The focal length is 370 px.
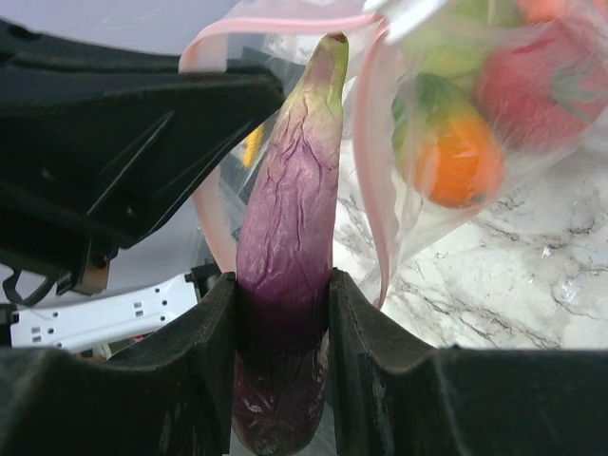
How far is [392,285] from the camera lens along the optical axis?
0.422m

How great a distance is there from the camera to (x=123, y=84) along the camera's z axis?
11.4 cm

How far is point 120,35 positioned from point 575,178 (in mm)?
563

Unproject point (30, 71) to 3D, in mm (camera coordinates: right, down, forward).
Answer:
(-82, -47, 109)

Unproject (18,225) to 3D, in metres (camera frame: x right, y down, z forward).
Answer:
(-0.104, -0.002, 0.133)

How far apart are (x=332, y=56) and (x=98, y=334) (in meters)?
0.414

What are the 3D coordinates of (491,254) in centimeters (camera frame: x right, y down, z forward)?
(16.8, 2.1, 33.8)

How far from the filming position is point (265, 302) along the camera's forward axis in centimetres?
12.2

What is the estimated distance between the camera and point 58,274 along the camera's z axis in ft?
0.457

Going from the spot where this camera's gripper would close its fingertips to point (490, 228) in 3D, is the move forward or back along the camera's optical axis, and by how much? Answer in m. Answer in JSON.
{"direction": "forward", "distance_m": 0.188}

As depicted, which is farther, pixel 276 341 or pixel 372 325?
pixel 276 341

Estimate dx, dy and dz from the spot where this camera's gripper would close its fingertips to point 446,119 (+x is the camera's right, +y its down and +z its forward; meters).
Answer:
(0.093, -0.090, 0.084)

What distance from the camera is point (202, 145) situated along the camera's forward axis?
0.135 m

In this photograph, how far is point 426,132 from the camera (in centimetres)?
23.4

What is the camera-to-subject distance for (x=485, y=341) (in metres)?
0.346

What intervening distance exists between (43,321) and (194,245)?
40.3 centimetres

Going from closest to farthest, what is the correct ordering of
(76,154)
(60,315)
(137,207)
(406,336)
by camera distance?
(406,336), (76,154), (137,207), (60,315)

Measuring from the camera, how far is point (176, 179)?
0.145 meters

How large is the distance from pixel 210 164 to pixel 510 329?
308mm

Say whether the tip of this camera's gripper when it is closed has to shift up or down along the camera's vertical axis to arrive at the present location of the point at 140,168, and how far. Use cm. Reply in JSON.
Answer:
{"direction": "up", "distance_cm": 4.2}

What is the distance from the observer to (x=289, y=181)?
120mm

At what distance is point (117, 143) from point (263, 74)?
0.182 ft

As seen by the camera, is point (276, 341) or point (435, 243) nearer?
point (276, 341)

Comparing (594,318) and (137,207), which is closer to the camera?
(137,207)

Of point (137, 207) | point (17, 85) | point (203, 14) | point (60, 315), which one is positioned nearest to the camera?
point (17, 85)

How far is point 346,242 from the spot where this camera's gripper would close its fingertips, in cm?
32.6

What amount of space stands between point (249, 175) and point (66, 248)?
0.462 metres
